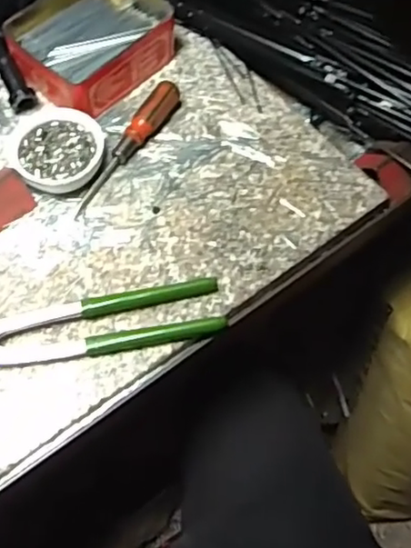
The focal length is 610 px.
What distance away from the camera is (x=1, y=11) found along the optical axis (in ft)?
1.78

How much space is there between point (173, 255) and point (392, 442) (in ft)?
1.81

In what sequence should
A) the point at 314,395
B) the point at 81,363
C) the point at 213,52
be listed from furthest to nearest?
the point at 314,395, the point at 213,52, the point at 81,363

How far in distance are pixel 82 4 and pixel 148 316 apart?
12.21 inches

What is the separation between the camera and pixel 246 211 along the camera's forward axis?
1.598 ft

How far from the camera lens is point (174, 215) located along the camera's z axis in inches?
18.99

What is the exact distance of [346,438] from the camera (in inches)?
38.45

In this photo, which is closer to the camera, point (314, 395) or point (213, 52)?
point (213, 52)

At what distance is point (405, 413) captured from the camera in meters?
0.80

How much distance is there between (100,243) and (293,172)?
167 millimetres

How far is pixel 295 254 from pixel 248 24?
226 millimetres

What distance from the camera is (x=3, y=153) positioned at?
499 millimetres

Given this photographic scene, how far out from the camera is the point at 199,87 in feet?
1.79

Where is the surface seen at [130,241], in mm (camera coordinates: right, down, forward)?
(-59, -26, 470)

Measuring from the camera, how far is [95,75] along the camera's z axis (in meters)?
0.49

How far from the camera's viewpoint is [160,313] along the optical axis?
17.54 inches

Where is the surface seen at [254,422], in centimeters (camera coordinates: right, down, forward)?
(4.2, 13.3, 56.1)

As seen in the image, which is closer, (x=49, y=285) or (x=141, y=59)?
(x=49, y=285)

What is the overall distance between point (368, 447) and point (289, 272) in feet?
1.83

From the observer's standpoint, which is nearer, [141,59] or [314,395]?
[141,59]

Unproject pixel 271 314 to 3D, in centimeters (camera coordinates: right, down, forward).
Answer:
(5.9, 3.8, 57.8)

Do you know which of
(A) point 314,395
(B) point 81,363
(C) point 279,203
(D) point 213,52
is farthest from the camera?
(A) point 314,395

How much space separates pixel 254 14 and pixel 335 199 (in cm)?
19.3
